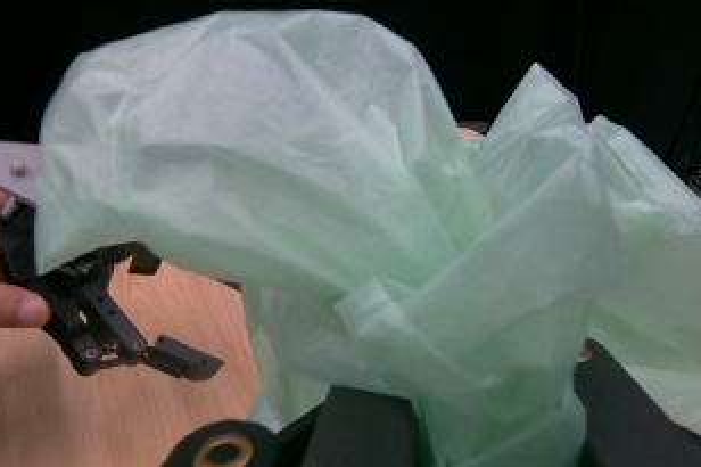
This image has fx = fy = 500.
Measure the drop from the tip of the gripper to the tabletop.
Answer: 26.7 centimeters.
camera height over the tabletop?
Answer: 34.6 centimeters.
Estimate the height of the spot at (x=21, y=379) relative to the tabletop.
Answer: 0.0 centimeters.
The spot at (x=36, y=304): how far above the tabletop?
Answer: 15.4 centimeters.
